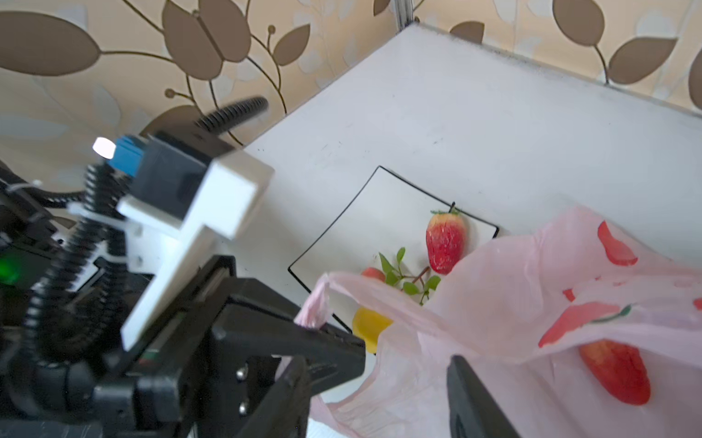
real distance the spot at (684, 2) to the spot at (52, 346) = 73.2 cm
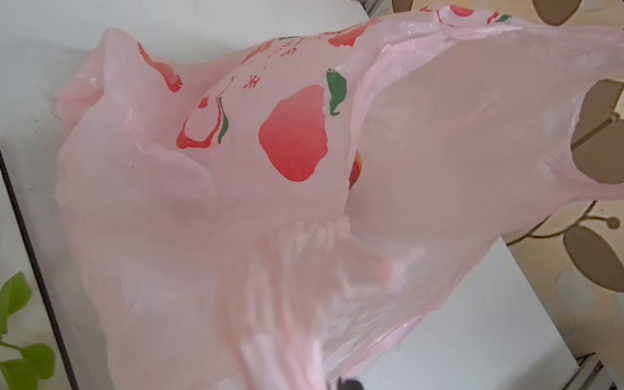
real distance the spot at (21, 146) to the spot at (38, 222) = 6.0 cm
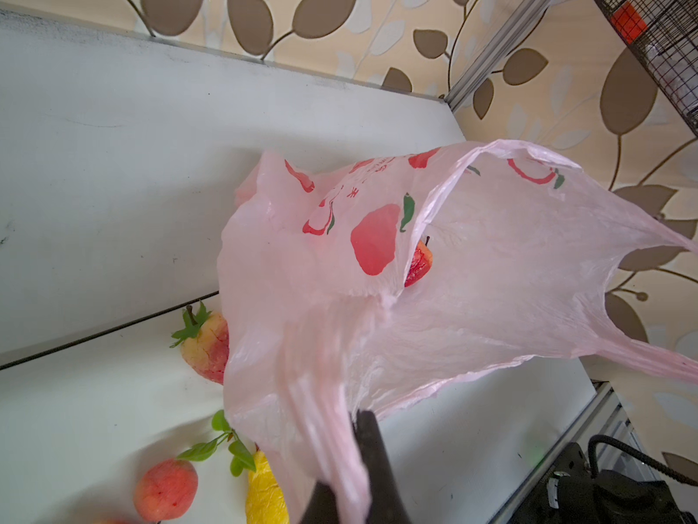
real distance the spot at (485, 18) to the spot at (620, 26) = 26.2 cm
